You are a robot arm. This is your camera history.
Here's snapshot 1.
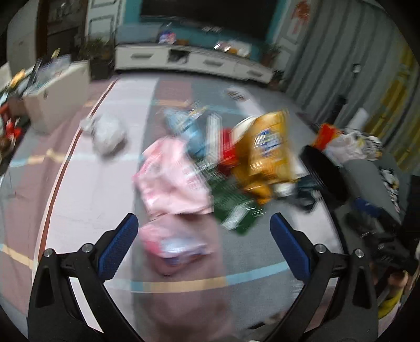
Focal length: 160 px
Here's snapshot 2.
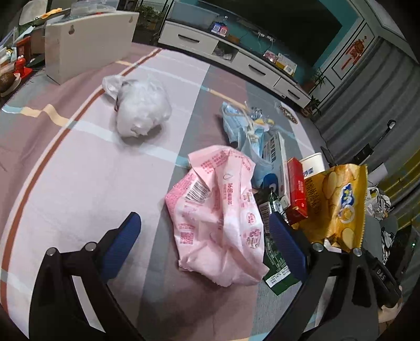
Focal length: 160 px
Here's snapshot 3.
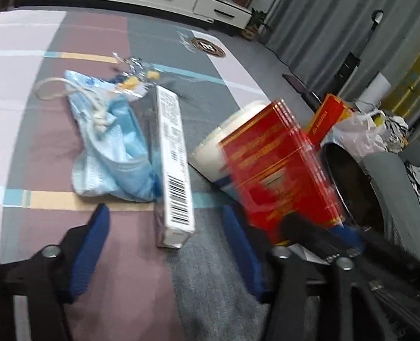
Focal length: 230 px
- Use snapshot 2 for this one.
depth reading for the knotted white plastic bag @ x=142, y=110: 14.2 centimeters
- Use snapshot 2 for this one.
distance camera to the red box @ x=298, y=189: 16.5 centimeters
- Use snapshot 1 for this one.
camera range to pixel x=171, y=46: 135.5 centimeters
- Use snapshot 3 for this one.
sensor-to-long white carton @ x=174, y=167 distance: 14.9 centimeters
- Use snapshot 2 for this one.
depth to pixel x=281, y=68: 158.2 centimeters
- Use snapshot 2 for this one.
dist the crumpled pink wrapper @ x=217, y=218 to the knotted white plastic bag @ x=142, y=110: 12.0 centimeters
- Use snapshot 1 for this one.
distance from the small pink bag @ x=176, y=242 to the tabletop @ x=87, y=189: 18.1 centimeters
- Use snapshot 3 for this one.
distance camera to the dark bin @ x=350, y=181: 46.1 centimeters
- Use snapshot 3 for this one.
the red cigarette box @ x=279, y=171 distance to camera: 14.5 centimeters
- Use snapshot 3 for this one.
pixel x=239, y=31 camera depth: 208.9 centimeters
